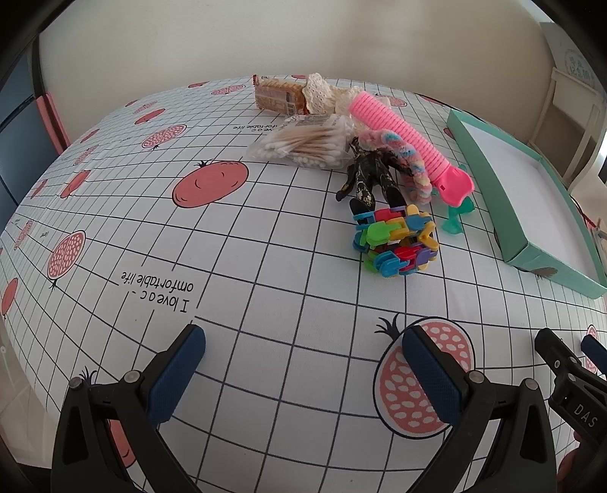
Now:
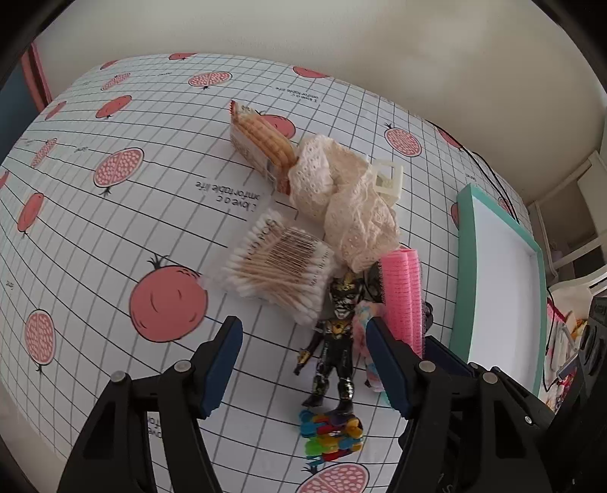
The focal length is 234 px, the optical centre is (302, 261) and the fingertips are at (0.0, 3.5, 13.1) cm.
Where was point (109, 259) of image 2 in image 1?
[157, 174]
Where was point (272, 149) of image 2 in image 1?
[287, 87]
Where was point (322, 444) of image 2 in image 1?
[385, 224]
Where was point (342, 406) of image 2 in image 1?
[391, 197]
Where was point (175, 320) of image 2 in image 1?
[217, 188]
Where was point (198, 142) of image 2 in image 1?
[230, 113]
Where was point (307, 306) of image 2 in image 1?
[334, 143]
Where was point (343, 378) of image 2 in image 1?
[382, 174]
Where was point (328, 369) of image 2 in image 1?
[369, 183]
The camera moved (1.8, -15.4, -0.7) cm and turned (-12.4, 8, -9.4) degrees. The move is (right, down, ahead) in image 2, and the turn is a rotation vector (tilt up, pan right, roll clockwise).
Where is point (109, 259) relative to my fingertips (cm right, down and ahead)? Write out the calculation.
In image 1: (157, 174)
Lens distortion: too large to triangulate
Depth ≈ 15.8 cm
Right of the camera ≈ -17.6 cm
Down from the camera ≈ -0.2 cm
Offset = (right, down, depth) - fingertips = (-17.6, -0.2, 15.8) - (0.0, 3.5, 13.1) = (-17.6, -3.7, 2.7) cm
Would the fingertips close on that exact spot? no
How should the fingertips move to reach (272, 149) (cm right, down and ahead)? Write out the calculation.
In image 1: (287, 87)
Lens distortion: too large to triangulate
Depth ≈ 17.2 cm
Right of the camera ≈ -2.4 cm
Down from the camera ≈ -9.0 cm
Offset = (right, down, depth) - fingertips = (-2.4, -9.0, 17.2) - (0.0, 3.5, 13.1) = (-2.4, -12.5, 4.1) cm
Would the fingertips close on that exact spot? no
